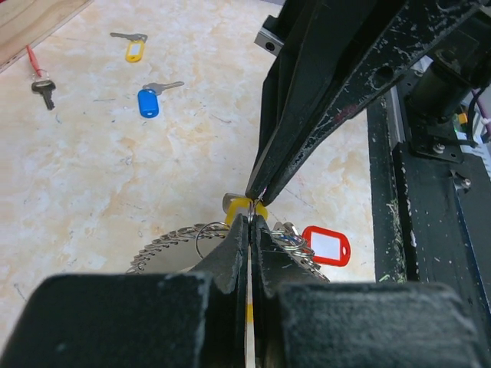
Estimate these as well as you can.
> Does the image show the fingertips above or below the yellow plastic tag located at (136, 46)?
below
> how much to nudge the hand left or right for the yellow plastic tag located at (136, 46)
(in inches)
6.6 inches left
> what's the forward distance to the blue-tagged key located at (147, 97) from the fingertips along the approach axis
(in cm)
roughly 23.1 centimetres
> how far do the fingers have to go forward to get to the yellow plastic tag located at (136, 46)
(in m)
roughly 0.345 metres
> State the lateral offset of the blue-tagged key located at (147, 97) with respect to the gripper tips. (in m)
0.127 metres left
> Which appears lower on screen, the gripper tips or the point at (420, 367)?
the point at (420, 367)
